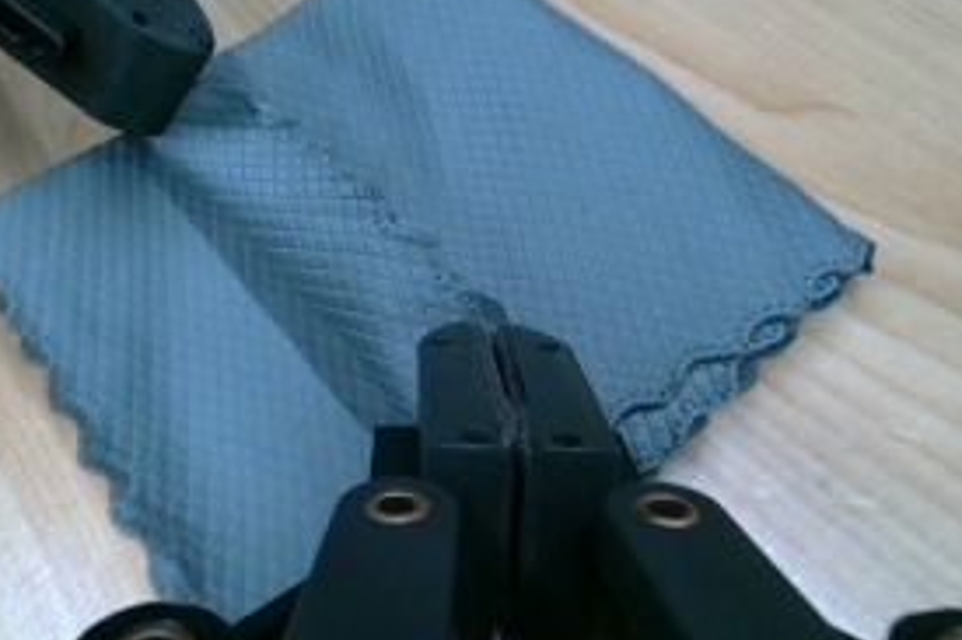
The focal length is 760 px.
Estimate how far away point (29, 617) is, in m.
0.116
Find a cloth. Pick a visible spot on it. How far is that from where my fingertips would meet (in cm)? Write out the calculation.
Where the fingertips would meet: at (485, 407), depth ≈ 11.2 cm
Cloth: at (578, 173), depth ≈ 14.0 cm
Ahead = object depth − fingertip depth = 14.0 − 11.2 = 2.8 cm
Right of the fingertips ≈ 1.9 cm
Down from the fingertips ≈ -4.2 cm
Total distance = √(ahead² + right² + down²) = √(2.8² + 1.9² + (-4.2)²) = 5.4 cm
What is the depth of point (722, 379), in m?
0.117
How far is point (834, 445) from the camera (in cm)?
12.2
